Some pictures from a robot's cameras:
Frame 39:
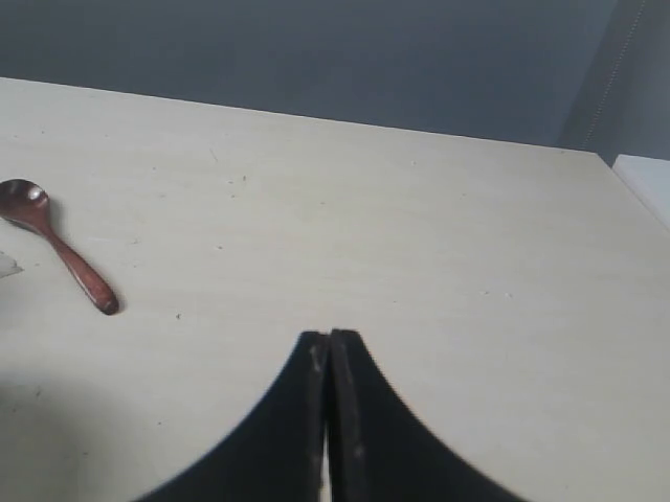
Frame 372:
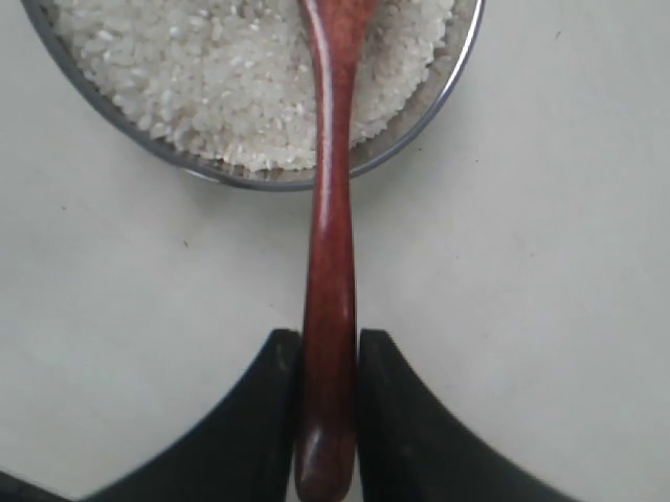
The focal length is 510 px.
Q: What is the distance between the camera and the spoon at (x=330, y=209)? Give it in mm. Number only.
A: 112
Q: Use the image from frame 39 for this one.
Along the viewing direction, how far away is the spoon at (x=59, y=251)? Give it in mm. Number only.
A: 378
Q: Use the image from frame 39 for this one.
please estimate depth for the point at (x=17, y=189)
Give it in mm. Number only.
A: 430
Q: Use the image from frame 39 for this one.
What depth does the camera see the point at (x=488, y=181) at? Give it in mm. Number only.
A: 585
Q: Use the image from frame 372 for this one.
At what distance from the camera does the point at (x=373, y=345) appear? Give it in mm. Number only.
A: 107
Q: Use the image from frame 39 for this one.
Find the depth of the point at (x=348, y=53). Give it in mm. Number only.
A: 874
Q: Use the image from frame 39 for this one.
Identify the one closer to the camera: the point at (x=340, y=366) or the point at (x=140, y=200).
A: point at (x=340, y=366)
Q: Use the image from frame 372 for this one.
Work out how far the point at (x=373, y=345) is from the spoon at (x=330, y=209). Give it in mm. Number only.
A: 30
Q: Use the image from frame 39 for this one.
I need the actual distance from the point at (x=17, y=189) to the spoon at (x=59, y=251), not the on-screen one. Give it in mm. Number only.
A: 94
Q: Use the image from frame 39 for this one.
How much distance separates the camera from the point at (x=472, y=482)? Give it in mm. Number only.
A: 63
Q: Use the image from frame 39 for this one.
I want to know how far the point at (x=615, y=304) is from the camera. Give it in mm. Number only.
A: 431
